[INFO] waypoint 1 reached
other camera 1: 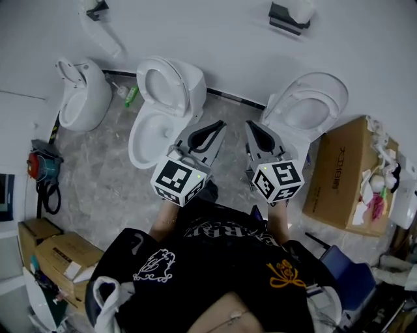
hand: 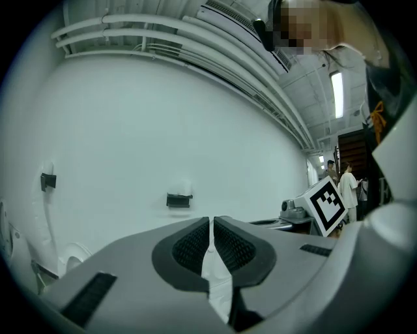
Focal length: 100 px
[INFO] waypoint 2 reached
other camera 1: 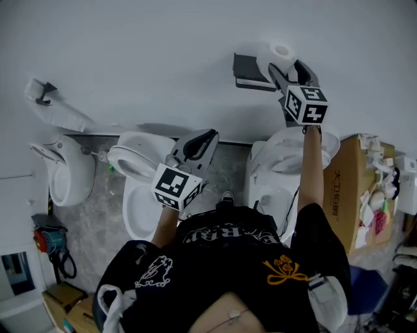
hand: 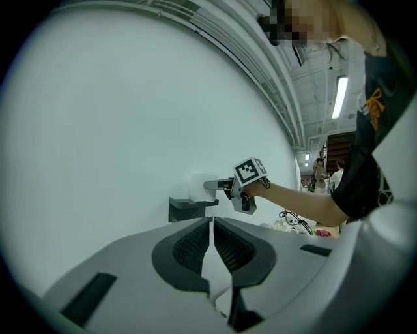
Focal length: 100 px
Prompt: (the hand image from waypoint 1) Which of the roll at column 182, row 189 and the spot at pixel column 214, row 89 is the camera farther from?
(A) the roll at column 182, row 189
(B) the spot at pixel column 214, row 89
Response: (B) the spot at pixel column 214, row 89

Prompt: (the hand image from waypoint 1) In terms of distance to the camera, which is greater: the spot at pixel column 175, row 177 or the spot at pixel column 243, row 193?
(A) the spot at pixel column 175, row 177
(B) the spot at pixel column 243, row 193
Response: (B) the spot at pixel column 243, row 193

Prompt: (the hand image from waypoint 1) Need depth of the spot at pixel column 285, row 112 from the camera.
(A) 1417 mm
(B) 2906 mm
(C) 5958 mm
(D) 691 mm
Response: (A) 1417 mm

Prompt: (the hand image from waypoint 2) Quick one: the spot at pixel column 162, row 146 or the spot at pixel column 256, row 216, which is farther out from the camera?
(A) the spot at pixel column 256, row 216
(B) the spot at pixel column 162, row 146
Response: (A) the spot at pixel column 256, row 216

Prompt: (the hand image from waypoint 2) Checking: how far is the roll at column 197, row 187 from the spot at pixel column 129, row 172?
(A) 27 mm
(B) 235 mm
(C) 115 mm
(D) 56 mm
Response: (B) 235 mm

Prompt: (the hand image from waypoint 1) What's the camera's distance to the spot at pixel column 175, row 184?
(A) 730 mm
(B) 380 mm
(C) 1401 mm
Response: (A) 730 mm

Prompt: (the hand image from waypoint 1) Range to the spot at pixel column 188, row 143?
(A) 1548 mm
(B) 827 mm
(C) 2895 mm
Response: (B) 827 mm

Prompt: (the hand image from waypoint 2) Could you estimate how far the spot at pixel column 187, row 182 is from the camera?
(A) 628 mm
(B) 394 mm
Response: (B) 394 mm

